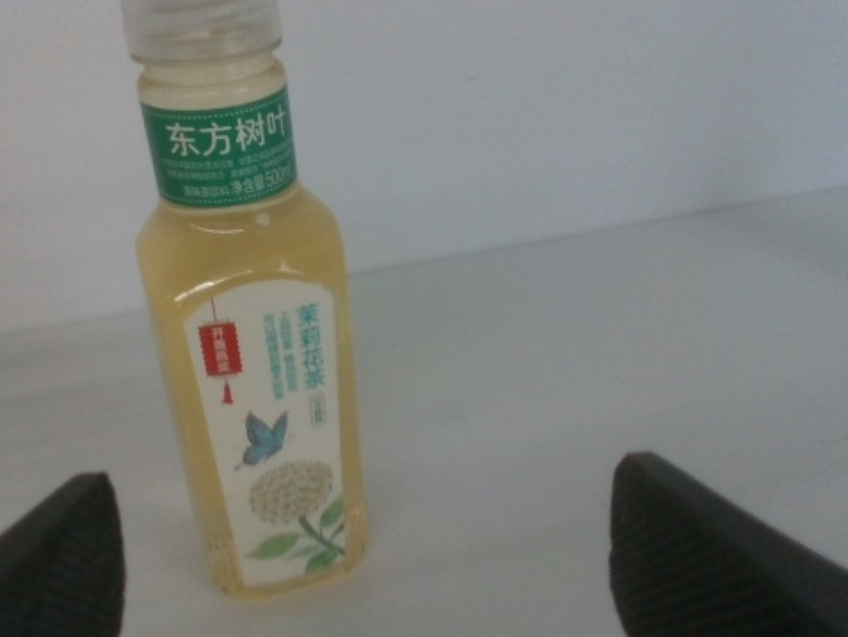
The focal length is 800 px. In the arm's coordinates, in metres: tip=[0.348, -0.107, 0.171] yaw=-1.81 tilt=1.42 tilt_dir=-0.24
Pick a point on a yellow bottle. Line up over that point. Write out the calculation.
Yellow bottle: pixel (244, 271)
Spot straight below the gripper: below the image
Error right in the image ≈ -0.032 m
Error up in the image ≈ 0.113 m
Image right, in the arm's axes = (cos(yaw), sin(yaw)) = (cos(-1.81), sin(-1.81)) = (-0.237, -0.972)
Image up, in the arm's axes = (-sin(yaw), cos(yaw)) = (0.972, -0.237)
Move = error right × image right + error up × image up = -0.032 × (-0.237, -0.972) + 0.113 × (0.972, -0.237) = (0.117, 0.004) m
Target = tip + move = (0.348, -0.107) + (0.117, 0.004) = (0.465, -0.103) m
Length of the move = √(0.117² + 0.004²) = 0.117 m
Lined up before the move (within 0.02 m)? 0.117 ≥ 0.02, so no
